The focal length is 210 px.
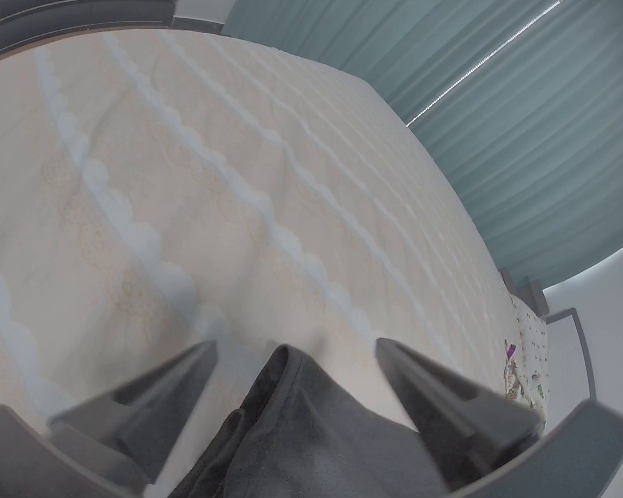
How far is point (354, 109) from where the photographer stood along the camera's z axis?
1.420 feet

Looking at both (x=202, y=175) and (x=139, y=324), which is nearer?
(x=139, y=324)

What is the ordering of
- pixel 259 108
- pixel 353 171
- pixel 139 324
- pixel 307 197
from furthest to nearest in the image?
pixel 353 171 → pixel 259 108 → pixel 307 197 → pixel 139 324

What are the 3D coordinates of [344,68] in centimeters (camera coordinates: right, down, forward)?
(24.4, -121.2, 114.4)

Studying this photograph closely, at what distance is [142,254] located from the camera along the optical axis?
0.283 feet

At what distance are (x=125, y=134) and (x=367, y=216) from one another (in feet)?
0.767

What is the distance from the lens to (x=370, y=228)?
0.226 metres

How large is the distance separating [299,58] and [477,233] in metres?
1.107

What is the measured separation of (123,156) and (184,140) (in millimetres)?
47

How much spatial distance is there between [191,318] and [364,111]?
595 mm

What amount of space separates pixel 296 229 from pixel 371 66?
4.978 ft

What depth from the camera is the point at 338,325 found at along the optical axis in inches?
5.82

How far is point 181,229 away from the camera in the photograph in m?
0.105

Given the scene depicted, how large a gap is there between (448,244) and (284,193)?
413 millimetres

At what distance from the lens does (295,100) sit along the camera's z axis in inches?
10.55

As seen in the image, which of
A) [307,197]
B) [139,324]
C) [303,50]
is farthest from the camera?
[303,50]

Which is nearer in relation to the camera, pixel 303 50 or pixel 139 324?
pixel 139 324

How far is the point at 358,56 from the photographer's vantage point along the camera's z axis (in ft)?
3.468

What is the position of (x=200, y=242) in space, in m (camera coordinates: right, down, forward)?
(-0.062, -0.004, 0.109)

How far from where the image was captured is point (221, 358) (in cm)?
9.3

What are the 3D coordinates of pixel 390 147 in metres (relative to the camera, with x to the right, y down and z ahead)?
(0.187, -0.235, 0.451)

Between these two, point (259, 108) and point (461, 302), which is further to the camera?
point (461, 302)

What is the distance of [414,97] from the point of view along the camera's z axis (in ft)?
3.484
